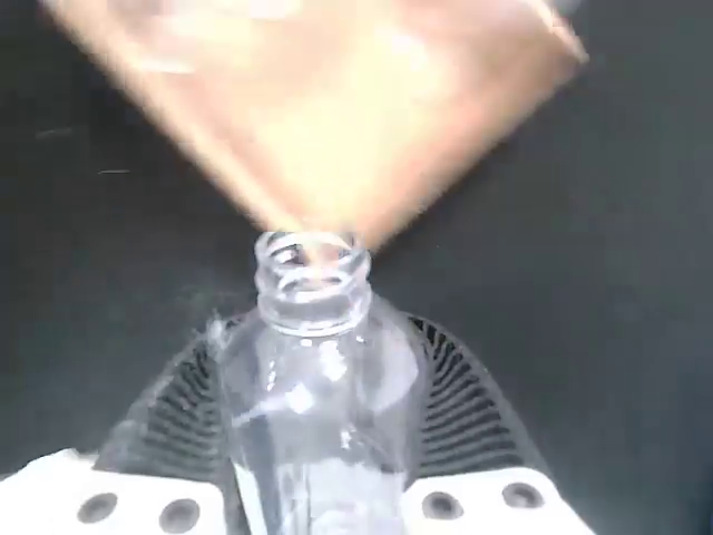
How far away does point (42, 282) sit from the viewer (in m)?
0.226

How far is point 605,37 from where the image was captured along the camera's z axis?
303mm

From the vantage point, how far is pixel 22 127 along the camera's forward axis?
0.223 meters

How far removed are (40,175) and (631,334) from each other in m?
0.331

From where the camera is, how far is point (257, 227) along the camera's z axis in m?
0.248

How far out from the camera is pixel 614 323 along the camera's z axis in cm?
30.7

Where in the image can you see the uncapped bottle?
(306,379)

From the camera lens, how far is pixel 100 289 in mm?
232

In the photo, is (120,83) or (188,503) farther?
(120,83)

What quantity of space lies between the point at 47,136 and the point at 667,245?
1.144ft

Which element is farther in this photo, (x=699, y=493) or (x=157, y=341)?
(x=699, y=493)

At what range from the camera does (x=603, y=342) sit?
12.00 inches

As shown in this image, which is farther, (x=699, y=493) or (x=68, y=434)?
(x=699, y=493)

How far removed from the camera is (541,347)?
293 mm

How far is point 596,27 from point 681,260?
0.502 ft

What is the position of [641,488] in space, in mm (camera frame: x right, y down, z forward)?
(181, 141, 314)

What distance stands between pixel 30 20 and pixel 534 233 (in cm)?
27.1

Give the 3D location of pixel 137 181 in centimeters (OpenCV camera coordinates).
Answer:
(-9.8, -3.8, 23.4)
